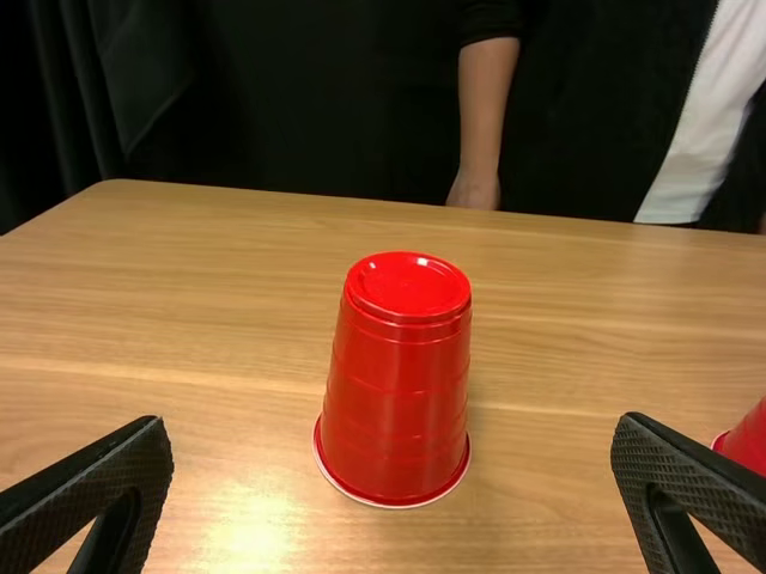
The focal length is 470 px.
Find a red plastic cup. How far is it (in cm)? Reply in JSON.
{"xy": [391, 447], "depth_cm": 23.7}
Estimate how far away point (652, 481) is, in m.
0.070
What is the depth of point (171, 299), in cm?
39.9
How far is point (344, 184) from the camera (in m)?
0.746
